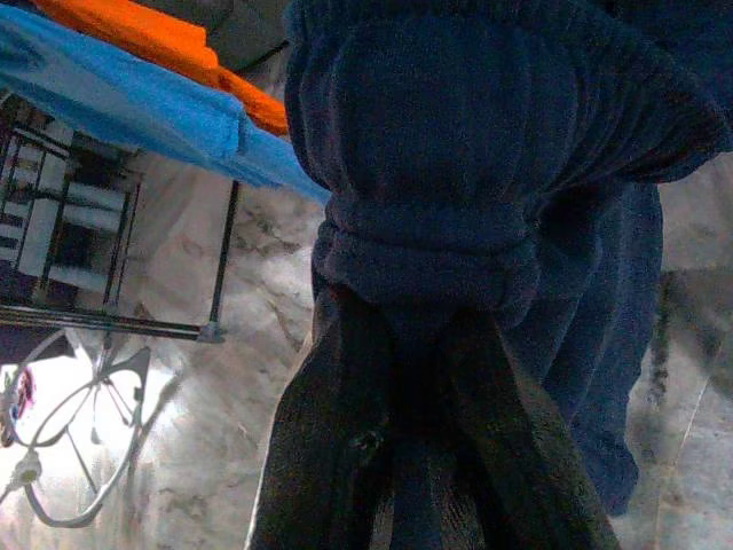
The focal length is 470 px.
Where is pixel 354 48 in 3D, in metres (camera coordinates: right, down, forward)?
(-0.002, -0.033, 0.068)

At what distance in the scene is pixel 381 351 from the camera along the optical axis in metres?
0.068

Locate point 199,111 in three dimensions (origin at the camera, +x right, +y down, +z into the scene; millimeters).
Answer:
(-241, -230, 653)

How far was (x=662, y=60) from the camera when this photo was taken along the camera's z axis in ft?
0.250

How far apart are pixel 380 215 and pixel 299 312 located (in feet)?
3.286

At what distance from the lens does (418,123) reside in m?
0.068

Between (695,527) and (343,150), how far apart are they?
0.702 meters

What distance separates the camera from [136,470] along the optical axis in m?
1.378

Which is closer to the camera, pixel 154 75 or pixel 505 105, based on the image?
pixel 505 105

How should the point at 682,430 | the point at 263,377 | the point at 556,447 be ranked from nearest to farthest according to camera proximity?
the point at 556,447
the point at 682,430
the point at 263,377

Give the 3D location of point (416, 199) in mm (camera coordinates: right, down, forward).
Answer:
(7, -11, 72)

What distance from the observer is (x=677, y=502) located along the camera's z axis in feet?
1.854

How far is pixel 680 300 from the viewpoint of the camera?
609 millimetres

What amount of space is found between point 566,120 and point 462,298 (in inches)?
1.30

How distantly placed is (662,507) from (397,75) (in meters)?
0.703

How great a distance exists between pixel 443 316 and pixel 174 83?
668 millimetres

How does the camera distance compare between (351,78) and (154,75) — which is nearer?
(351,78)

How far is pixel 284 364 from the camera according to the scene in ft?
3.455

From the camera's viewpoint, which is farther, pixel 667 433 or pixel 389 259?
pixel 667 433

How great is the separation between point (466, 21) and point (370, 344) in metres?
0.049

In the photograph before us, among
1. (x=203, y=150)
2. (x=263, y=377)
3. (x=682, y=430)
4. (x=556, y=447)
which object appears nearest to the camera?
(x=556, y=447)

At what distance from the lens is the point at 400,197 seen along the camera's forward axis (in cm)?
7.3

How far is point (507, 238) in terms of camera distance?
74 mm
